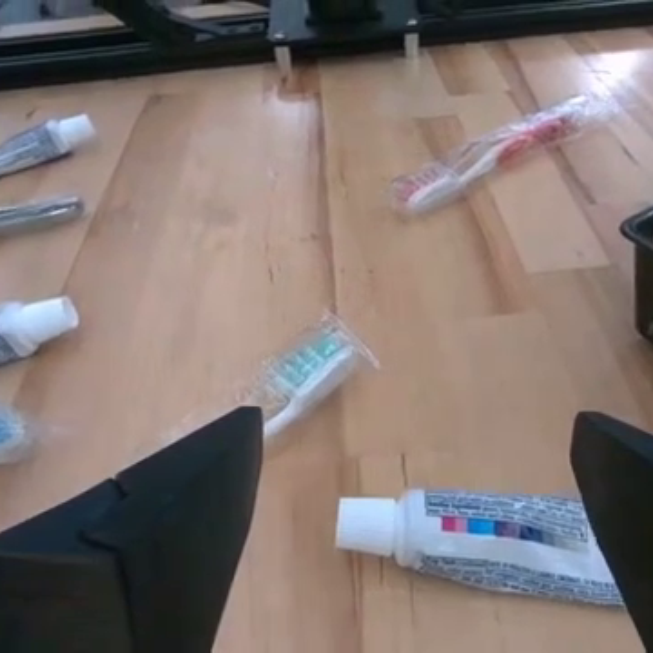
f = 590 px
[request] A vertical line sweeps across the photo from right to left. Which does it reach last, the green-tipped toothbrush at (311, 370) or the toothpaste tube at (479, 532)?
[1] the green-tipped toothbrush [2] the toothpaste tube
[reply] [1] the green-tipped toothbrush
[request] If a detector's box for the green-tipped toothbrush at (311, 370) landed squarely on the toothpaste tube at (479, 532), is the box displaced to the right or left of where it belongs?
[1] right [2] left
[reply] [1] right
